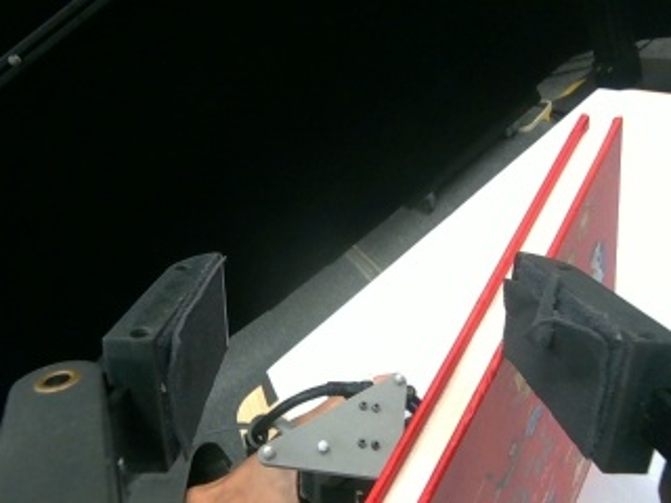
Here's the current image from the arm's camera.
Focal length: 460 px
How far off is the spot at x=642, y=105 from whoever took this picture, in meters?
0.480 m
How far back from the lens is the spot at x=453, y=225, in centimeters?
51.0 cm
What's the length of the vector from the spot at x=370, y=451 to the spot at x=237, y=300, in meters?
1.156 m
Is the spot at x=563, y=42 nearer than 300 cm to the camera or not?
Yes
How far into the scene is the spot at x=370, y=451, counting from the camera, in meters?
0.231 m
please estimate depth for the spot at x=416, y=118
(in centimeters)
137.0 cm
